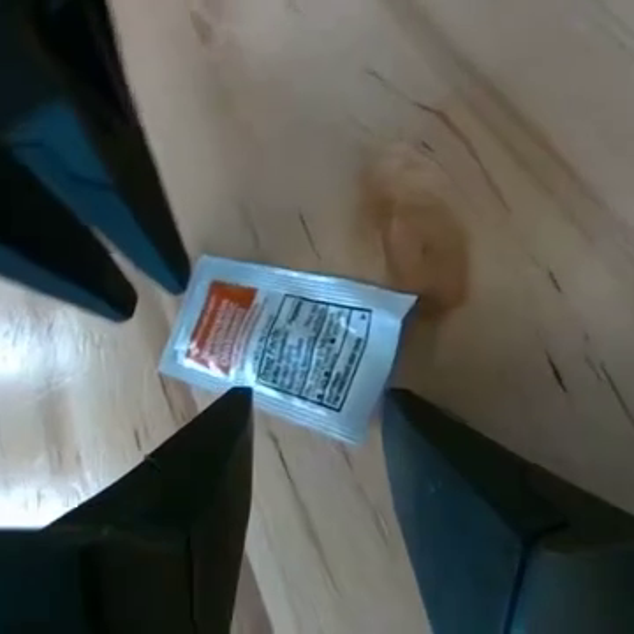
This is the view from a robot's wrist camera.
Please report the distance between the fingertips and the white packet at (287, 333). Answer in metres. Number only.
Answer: 0.019
